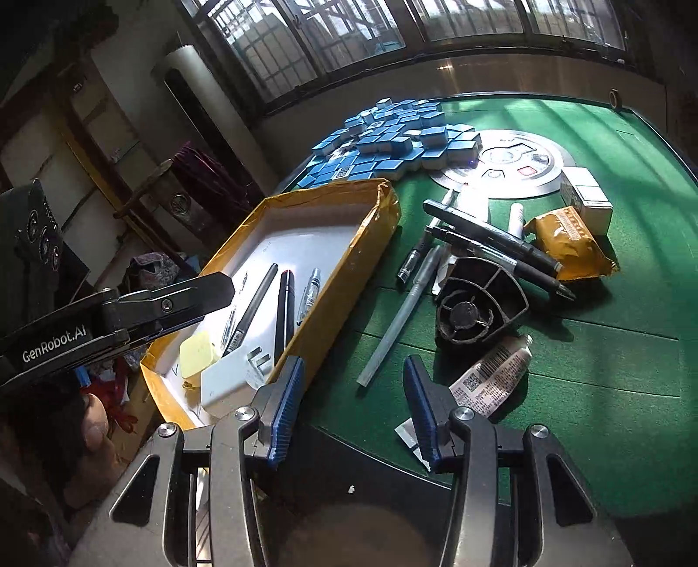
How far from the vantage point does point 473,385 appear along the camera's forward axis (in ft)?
0.481

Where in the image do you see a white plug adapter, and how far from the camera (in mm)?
[231, 380], 196 mm

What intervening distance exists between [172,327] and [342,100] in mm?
1657

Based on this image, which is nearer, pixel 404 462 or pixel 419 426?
pixel 419 426

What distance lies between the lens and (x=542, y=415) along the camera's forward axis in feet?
0.407

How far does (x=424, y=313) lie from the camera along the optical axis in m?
0.211

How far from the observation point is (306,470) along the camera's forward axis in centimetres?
15.6

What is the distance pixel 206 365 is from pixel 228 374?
0.053m

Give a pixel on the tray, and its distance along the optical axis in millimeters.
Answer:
[345, 279], 214 millimeters

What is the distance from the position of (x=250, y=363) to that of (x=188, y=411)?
11.2 centimetres

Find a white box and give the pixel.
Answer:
(585,196)

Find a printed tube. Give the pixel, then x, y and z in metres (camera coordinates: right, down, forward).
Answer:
[493, 375], at (0.088, 0.050, 0.143)

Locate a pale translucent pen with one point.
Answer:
(402, 319)

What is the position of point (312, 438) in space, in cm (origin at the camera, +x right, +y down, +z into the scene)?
(-2.8, 10.4, 17.2)

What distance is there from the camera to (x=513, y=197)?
24.8cm

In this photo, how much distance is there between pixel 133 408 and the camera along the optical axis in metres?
1.076

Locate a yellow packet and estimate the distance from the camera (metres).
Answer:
(567, 244), 0.158 metres

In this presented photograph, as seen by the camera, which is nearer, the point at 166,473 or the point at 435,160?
the point at 166,473

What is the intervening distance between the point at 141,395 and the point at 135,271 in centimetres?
72.5

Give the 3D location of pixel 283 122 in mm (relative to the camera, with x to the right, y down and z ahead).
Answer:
(-467, -1190, 1534)

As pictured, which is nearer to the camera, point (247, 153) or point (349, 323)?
point (349, 323)

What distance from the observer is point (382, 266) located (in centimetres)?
26.4

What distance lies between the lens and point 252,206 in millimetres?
1193
